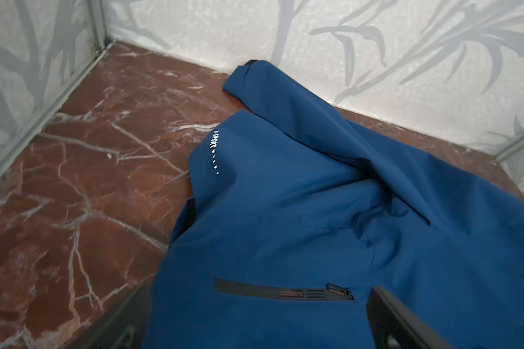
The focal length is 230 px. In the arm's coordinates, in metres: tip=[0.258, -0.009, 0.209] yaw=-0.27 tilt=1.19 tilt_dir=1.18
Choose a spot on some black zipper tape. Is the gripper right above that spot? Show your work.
Black zipper tape: pixel (331, 292)
Going straight down, the gripper lands at: (202, 348)
Offset right in the picture ≈ 0.154 m
Offset up in the picture ≈ 0.057 m
Picture right, in the arm's axes = (cos(yaw), sin(yaw)) = (cos(-0.27), sin(-0.27)) = (0.964, -0.267)
Picture up, in the arm's axes = (-sin(yaw), cos(yaw)) = (0.267, 0.964)
Move = offset right * picture right + offset up * picture up = 0.154 * (0.964, -0.267) + 0.057 * (0.267, 0.964) = (0.164, 0.014) m
New position = tip + move = (0.258, -0.009) + (0.164, 0.014) = (0.422, 0.005) m
Length of the move = sqrt(0.164^2 + 0.014^2) = 0.165 m
Lined up (within 0.02 m)? 0.165 >= 0.02, so no
